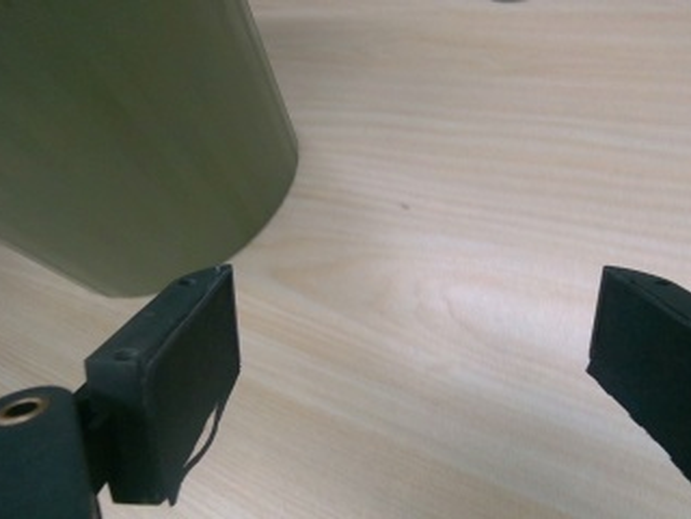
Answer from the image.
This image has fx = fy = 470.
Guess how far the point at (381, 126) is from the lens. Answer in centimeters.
It's roughly 28.8 centimeters from the lens.

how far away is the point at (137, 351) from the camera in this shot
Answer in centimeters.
6.8 centimeters or so.

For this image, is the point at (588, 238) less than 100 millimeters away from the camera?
no

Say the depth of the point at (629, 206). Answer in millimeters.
That's 209 millimeters.

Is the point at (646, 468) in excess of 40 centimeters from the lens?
no

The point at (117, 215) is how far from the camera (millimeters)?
The camera is 207 millimeters from the point at (117, 215).

